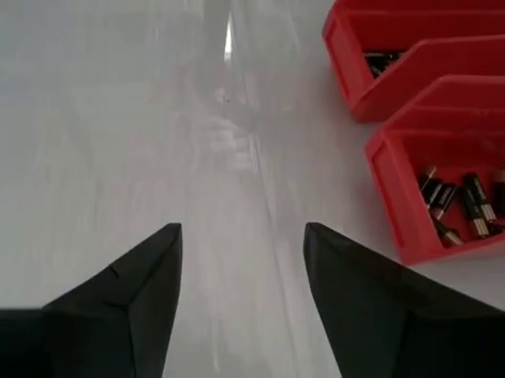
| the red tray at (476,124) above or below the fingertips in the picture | above |
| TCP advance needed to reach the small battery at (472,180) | 0.17m |
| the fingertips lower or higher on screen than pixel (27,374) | higher |
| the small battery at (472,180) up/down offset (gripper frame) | down: 0.04m |
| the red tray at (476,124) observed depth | 0.25m |
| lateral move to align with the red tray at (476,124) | right: 0.18m |
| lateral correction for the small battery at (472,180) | right |
